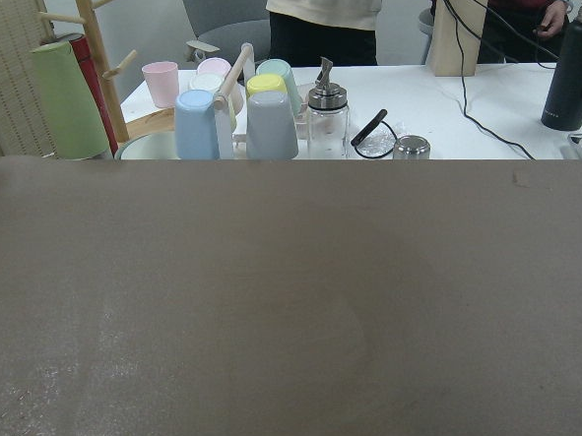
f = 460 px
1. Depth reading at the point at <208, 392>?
32.1cm
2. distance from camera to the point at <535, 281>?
39.1cm
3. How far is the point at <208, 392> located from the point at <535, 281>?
28.4cm
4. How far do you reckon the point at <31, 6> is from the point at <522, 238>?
162.7cm
